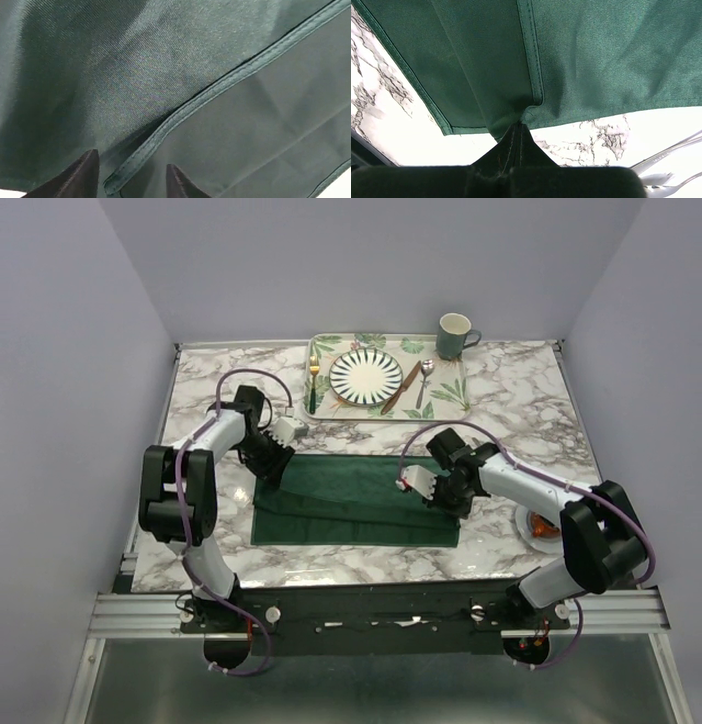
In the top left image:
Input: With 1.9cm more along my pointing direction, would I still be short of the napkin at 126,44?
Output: yep
